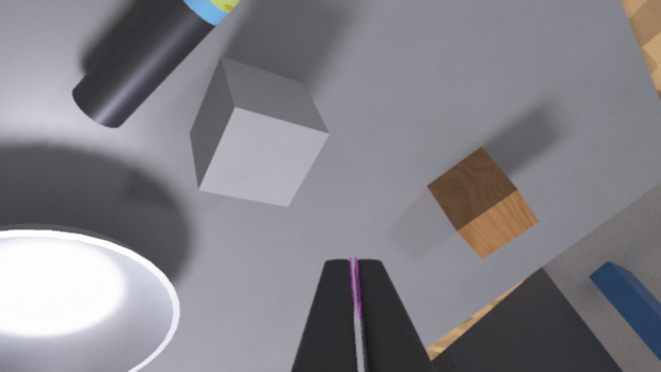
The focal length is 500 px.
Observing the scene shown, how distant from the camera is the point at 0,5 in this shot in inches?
6.67

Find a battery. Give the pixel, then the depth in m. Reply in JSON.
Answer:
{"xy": [146, 57], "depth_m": 0.174}

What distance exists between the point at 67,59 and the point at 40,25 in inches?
0.57

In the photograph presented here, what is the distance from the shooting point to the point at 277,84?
0.21 metres

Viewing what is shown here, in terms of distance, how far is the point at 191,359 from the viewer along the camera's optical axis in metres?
0.33

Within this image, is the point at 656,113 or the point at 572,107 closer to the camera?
the point at 572,107

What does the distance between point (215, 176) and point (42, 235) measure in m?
0.07

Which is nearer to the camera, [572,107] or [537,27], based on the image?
[537,27]

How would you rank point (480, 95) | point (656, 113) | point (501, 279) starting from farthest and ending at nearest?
point (501, 279) > point (656, 113) > point (480, 95)

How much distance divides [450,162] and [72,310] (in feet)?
0.72

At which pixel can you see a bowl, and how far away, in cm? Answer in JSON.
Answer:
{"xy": [80, 302], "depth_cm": 26.5}

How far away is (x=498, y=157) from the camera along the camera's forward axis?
29.3cm

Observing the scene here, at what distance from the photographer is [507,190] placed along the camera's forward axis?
25.9 centimetres

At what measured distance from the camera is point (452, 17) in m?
0.22

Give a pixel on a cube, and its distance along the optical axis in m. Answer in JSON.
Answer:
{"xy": [255, 134], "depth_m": 0.186}

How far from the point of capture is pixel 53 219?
23.1cm

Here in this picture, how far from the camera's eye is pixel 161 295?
0.831 ft

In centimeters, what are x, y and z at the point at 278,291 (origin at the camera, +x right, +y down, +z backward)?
(-3.3, 6.6, -31.5)

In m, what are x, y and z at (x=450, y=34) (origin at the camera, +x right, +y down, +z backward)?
(0.055, -0.069, -0.229)

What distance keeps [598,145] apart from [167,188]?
10.09 inches
